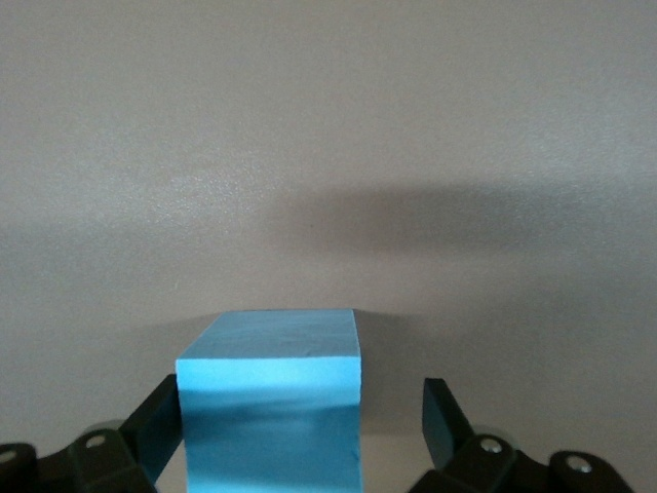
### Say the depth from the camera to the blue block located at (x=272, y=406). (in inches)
Roughly 4.9 inches.

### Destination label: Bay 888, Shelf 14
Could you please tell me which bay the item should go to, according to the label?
Bay 888

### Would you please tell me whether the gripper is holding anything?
No, it isn't gripping anything; the blue block is between the open fingers, with a clear gap on the right side.

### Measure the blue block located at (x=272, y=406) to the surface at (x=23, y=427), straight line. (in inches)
Best guess: 5.7 inches.

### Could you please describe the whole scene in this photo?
A light blue block sits on a plain greyish-beige surface near the bottom of the view. Two black gripper fingers with visible screws reach in from the lower left and lower right, on either side of the block. The rest of the surface is empty apart from soft shadows and faint glare.

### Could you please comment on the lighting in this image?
The lighting is rather dim and uneven, with soft shadows and faint glare on the surface.

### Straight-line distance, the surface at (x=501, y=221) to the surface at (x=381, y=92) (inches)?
My estimate is 3.0 inches.

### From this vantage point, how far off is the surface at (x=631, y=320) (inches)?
It's roughly 7.1 inches from the lens.

